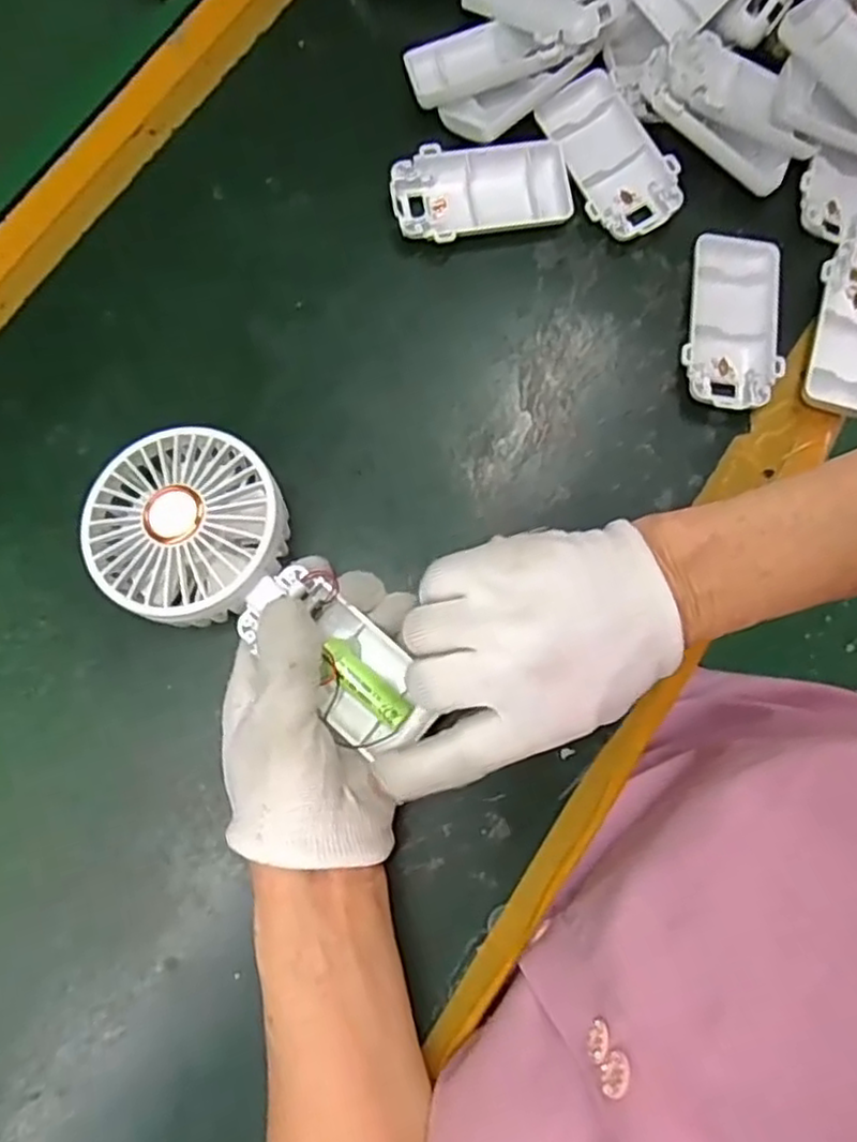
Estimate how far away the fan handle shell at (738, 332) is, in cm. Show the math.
Edge pixels: (747, 238), (726, 409)
Actual size ≈ 9.2 cm
Size in the image = √((747 - 726)² + (409 - 238)²) = 172 px
Focal length ≈ 740 px
Distance = focal length · actual size / size in the image = 740 · 9.2 / 172 = 39.6 cm
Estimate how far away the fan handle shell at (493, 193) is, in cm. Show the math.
Edge pixels: (390, 202), (567, 171)
Actual size ≈ 9.8 cm
Size in the image = √((567 - 390)² + (202 - 171)²) = 180 px
Distance = focal length · actual size / size in the image = 740 · 9.8 / 180 = 40.3 cm
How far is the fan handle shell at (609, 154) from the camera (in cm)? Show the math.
Edge pixels: (561, 89), (663, 225)
Actual size ≈ 9.5 cm
Size in the image = √((663 - 561)² + (225 - 89)²) = 170 px
Distance = focal length · actual size / size in the image = 740 · 9.5 / 170 = 41.4 cm
